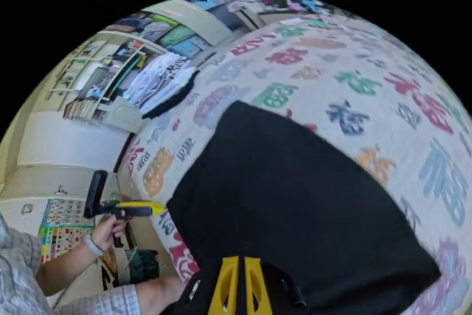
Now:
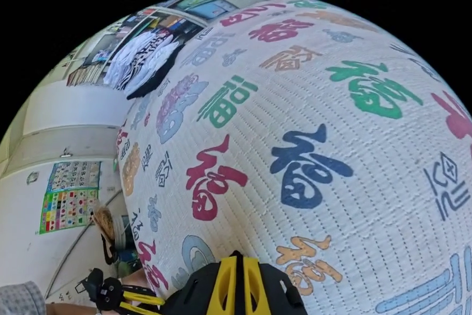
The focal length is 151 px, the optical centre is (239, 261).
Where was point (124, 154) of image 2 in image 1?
[142, 164]
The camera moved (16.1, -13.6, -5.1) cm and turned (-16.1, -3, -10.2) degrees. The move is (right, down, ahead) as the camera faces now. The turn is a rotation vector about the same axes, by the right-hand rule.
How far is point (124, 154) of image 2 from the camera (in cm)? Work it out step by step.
In image 1: (142, 164)
Lens distortion: too large to triangulate
Depth ≈ 38.2 cm
